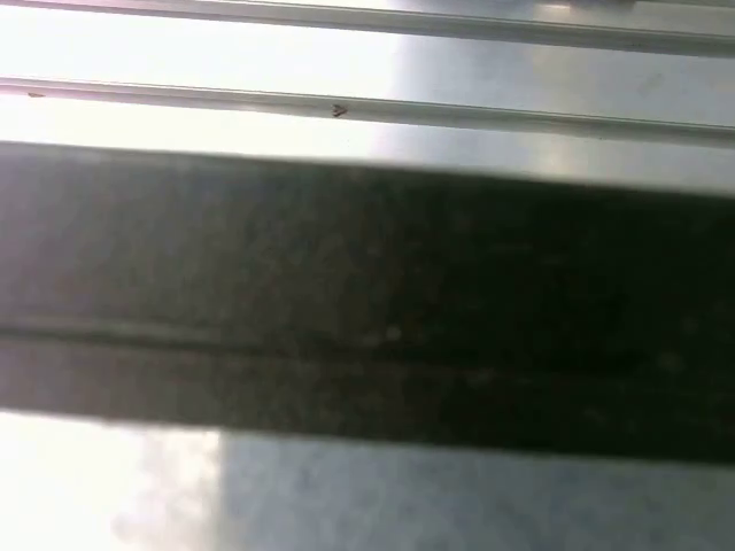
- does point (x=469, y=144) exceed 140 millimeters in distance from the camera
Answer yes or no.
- yes
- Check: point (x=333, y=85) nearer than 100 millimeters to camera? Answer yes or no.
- no
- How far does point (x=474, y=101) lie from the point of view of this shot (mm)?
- 193 millimeters
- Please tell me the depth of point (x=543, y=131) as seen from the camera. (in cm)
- 20.0 centimeters
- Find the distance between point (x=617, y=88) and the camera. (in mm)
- 193 millimeters
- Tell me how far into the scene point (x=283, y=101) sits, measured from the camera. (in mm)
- 197 millimeters
